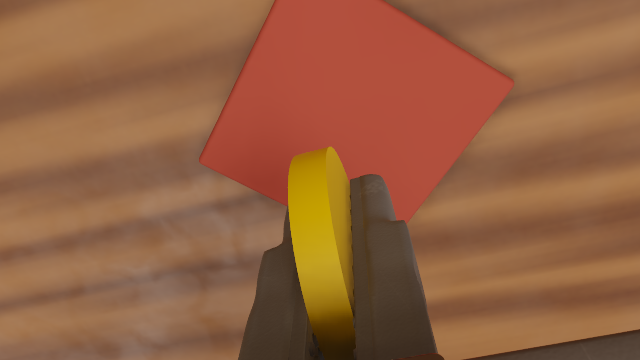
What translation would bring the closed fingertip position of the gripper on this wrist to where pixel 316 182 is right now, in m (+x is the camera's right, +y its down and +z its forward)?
(-0.008, -0.009, -0.048)

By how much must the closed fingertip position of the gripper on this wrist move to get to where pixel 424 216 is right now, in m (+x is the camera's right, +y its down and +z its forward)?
(0.048, 0.010, 0.097)

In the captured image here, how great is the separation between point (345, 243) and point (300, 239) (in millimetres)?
15

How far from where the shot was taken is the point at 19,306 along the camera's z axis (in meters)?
0.295

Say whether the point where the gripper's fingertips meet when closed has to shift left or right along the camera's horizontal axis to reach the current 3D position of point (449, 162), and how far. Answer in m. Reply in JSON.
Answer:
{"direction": "right", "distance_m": 0.055}

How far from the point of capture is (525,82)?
21.6 cm

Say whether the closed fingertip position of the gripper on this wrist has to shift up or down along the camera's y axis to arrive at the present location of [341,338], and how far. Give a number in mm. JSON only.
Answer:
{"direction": "down", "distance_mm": 24}

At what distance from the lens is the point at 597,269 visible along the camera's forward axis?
0.262m

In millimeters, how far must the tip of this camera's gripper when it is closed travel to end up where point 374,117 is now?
80

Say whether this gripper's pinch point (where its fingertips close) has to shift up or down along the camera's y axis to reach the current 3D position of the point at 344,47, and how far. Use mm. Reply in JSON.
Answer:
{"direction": "up", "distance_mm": 67}

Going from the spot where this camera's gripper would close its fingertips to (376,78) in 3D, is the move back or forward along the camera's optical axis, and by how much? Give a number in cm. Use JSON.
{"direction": "forward", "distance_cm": 5.9}

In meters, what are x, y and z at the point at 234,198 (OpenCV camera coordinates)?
(-0.045, 0.010, 0.252)

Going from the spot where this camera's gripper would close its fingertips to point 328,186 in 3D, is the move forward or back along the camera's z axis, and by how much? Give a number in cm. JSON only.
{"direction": "back", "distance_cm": 4.8}

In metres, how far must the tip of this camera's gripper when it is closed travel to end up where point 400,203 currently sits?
0.095

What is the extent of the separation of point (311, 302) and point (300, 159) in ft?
0.117

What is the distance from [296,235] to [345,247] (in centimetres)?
1.4

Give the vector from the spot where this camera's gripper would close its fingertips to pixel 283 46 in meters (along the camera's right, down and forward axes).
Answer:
(-0.023, -0.067, 0.054)

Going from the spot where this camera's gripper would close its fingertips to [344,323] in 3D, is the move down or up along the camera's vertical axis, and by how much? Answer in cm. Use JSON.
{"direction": "down", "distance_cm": 2.0}

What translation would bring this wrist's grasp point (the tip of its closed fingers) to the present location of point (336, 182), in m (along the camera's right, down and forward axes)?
(-0.003, -0.008, -0.033)

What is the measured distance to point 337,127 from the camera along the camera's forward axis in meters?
0.225
